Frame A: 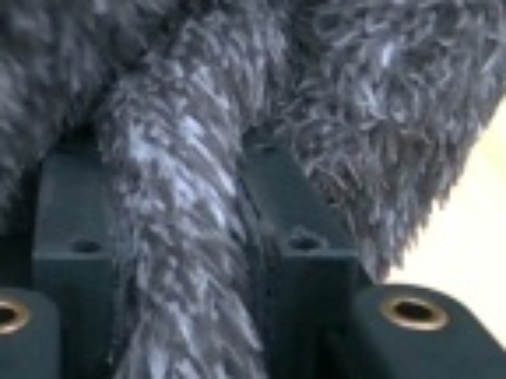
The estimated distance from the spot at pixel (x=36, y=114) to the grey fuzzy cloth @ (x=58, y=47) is 0.8 cm.
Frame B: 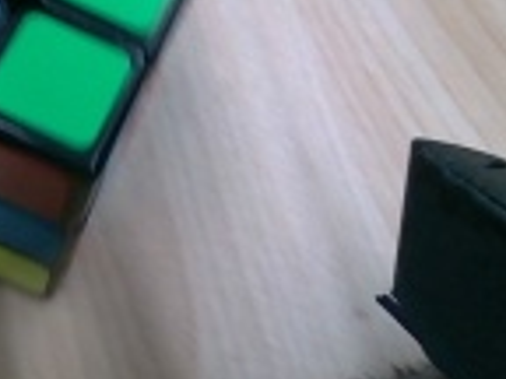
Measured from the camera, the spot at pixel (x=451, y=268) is 9.2 cm away.
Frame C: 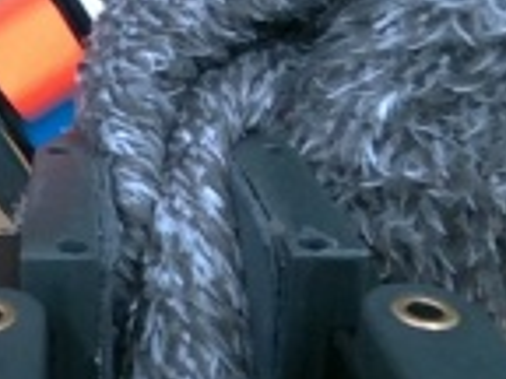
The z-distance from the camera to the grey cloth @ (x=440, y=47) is 9.8 cm.
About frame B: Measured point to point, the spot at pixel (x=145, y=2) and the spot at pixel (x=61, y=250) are 3.8 cm apart.
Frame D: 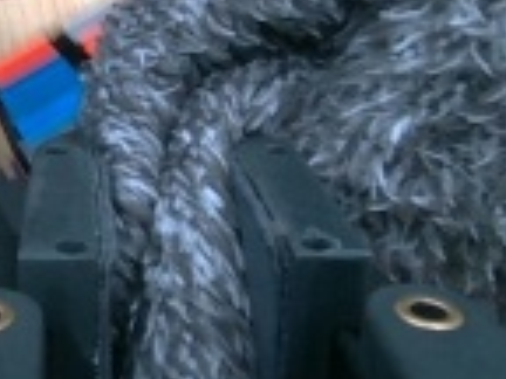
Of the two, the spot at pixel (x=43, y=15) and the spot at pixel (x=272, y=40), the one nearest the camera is the spot at pixel (x=272, y=40).
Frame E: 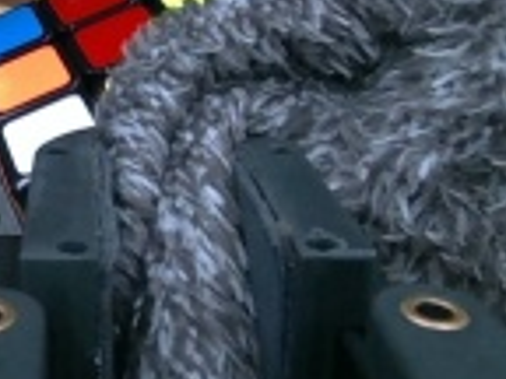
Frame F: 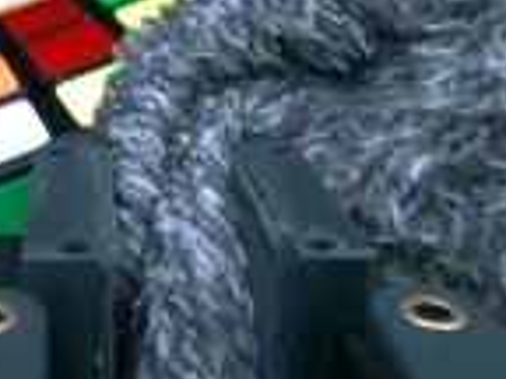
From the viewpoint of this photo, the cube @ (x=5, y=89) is 12.9 cm away.
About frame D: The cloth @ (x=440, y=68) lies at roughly 9.7 cm from the camera.
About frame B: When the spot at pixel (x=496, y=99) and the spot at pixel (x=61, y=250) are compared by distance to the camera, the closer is the spot at pixel (x=61, y=250).
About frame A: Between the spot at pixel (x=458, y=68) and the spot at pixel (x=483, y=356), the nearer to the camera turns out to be the spot at pixel (x=483, y=356).
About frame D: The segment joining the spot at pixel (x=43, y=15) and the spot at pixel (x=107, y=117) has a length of 23.7 cm.
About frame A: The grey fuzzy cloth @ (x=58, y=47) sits 8.2 cm from the camera.
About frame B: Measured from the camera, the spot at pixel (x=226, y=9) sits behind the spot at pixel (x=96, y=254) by 3.2 cm.
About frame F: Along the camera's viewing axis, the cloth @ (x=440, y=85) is 9.3 cm out.
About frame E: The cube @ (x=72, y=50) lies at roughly 14.4 cm from the camera.
